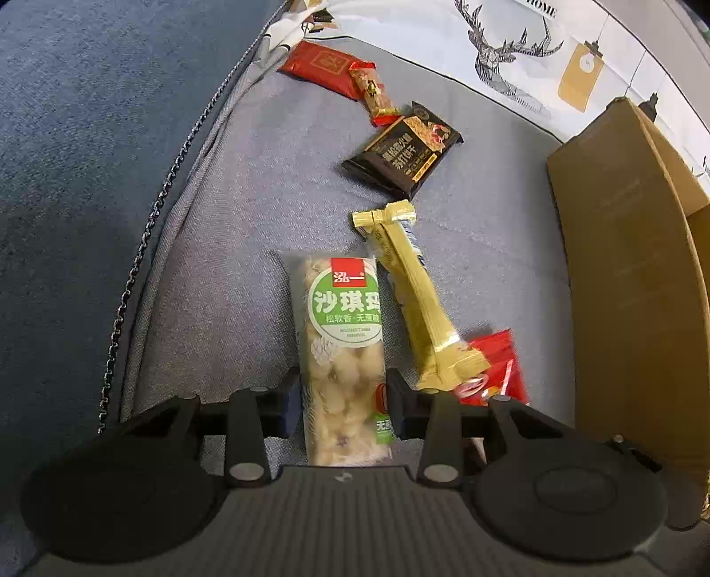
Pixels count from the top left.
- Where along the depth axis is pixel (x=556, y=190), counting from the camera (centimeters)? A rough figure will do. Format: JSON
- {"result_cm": 28}
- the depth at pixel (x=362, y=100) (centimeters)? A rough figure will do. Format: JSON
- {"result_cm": 25}
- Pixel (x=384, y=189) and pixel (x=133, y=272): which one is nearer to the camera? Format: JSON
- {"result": "pixel (x=133, y=272)"}
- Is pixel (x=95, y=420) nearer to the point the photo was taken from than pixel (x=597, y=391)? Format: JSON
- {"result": true}
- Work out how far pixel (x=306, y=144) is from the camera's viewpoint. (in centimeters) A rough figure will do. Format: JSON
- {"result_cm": 22}
